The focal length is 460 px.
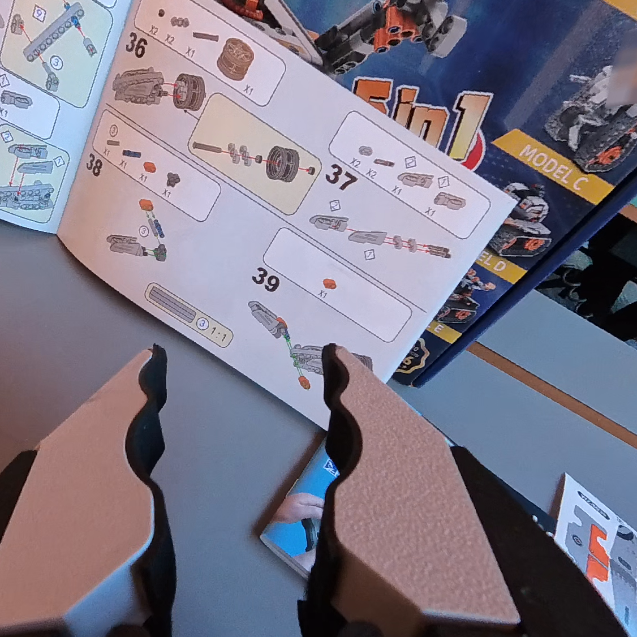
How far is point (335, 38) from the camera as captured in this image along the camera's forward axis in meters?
0.201

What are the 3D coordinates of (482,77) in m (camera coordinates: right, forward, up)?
(0.057, 0.196, 0.085)

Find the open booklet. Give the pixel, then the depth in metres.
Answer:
(119, 137), 0.210 metres

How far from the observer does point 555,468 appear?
294 mm

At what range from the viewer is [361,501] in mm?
78

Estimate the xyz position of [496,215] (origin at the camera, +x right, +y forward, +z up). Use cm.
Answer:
(7.1, 21.4, 3.9)

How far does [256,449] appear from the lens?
0.636ft

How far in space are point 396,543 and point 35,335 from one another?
176 millimetres

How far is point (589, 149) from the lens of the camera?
20.0 centimetres

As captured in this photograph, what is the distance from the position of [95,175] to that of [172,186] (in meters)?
0.042

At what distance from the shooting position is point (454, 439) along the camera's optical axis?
26.5 cm

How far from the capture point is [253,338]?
0.215m

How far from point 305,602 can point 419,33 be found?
0.214 metres

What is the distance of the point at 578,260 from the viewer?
7.182 feet

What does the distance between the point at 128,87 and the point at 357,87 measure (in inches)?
3.91
